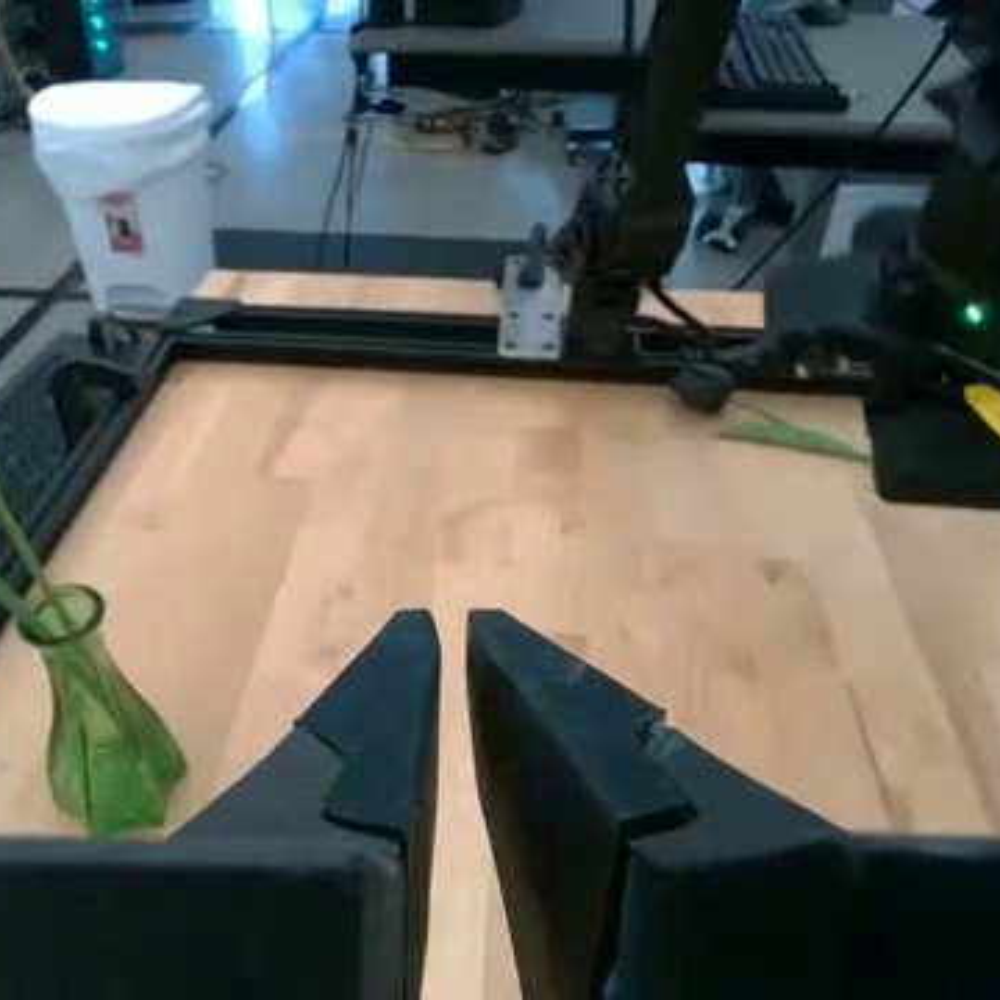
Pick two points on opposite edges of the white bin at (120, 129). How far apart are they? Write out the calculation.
Real span ≈ 40.1 cm
Opposite edges: (61, 201), (206, 198)
Span in pixels = √((206 − 61)² + (201 − 198)²) = 145 px
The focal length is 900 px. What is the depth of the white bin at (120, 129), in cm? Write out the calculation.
Depth = focal length × real span / span in pixels = 900 × 40.1 / 145 = 248.9 cm
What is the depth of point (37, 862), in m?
0.034
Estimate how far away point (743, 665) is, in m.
0.509
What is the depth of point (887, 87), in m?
1.149
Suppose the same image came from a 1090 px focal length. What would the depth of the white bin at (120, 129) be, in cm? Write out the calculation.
Depth = focal length × real span / span in pixels = 1090 × 40.1 / 145 = 301.4 cm
